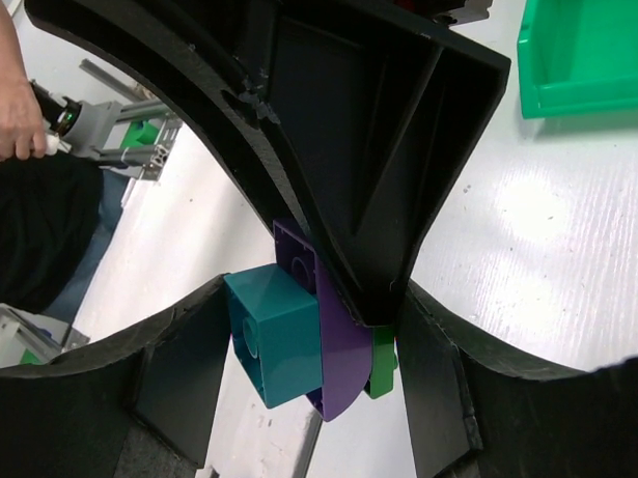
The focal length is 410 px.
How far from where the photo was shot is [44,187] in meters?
0.85

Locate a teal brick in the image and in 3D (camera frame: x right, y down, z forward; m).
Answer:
(273, 335), at (-0.012, 0.026, 0.112)

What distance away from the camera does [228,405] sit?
49.0cm

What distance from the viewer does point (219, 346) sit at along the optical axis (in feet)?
0.42

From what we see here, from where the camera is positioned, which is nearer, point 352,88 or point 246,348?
point 352,88

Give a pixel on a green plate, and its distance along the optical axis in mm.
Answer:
(382,364), 137 mm

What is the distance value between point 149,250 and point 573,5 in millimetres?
693

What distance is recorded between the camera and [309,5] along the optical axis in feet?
0.24

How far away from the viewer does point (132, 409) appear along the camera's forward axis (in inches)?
2.91

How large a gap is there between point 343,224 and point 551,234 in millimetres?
307

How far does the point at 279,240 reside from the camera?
135 mm

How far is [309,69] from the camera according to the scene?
86mm

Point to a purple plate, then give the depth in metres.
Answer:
(340,350), 0.125 metres

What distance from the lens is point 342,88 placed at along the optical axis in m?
0.09

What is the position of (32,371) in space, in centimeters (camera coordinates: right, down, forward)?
(-4.4, 2.0, 6.3)

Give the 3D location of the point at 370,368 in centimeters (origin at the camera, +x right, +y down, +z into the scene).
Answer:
(1.7, 4.3, 13.5)

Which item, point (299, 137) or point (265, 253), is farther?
point (265, 253)

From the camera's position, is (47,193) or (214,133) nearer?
(214,133)

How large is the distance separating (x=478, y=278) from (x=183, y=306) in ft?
1.03

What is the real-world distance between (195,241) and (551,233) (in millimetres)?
507
